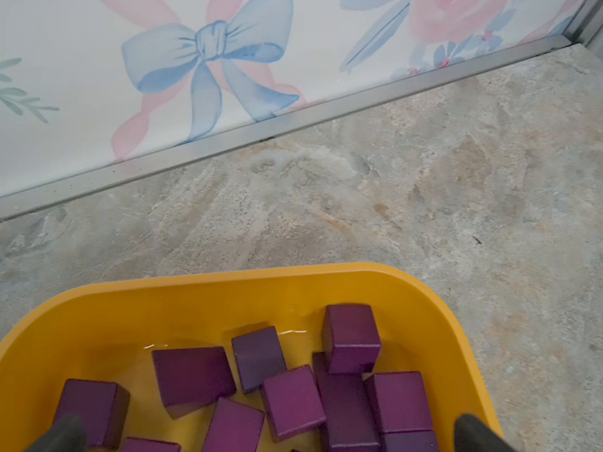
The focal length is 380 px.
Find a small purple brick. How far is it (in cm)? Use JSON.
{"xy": [291, 397], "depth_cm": 21.4}
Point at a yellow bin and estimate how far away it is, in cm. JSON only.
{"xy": [91, 333], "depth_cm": 22.1}
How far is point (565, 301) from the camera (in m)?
0.292
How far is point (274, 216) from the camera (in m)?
0.312
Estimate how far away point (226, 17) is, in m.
0.296
